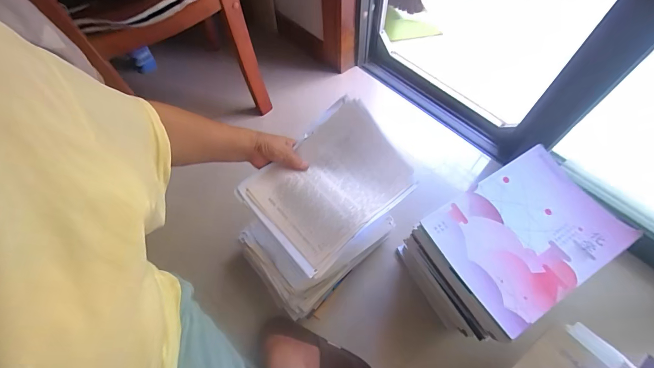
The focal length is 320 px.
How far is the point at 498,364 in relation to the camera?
0.596 meters

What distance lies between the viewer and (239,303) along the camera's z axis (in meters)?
0.748

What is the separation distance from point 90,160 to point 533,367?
2.390ft

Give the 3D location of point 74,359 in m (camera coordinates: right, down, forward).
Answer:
(-0.151, 0.105, 0.188)

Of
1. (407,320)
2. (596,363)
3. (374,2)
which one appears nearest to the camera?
(596,363)

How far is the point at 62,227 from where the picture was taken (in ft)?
0.618

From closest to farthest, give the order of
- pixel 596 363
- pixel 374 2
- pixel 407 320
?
pixel 596 363, pixel 407 320, pixel 374 2

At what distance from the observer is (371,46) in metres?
1.124

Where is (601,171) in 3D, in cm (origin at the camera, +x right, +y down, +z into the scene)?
(85.3, -3.8, 98.0)

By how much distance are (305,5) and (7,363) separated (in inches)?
45.64

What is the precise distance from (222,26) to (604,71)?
1.084m

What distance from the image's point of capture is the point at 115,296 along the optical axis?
0.213 m

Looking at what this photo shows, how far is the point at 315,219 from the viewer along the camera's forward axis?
0.562 m

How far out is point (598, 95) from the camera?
25.69 inches

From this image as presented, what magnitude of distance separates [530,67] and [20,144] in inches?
80.74

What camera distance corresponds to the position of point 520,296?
0.485 m

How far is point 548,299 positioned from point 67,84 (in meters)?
0.634

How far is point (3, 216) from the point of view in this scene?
16.2 cm

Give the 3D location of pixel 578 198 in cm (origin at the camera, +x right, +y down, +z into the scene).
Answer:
(45.3, 2.6, 56.8)

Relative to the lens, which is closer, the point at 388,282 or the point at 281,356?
the point at 281,356

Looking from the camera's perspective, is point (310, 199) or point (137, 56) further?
point (137, 56)

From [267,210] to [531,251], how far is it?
1.480 feet

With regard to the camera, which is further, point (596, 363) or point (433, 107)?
point (433, 107)
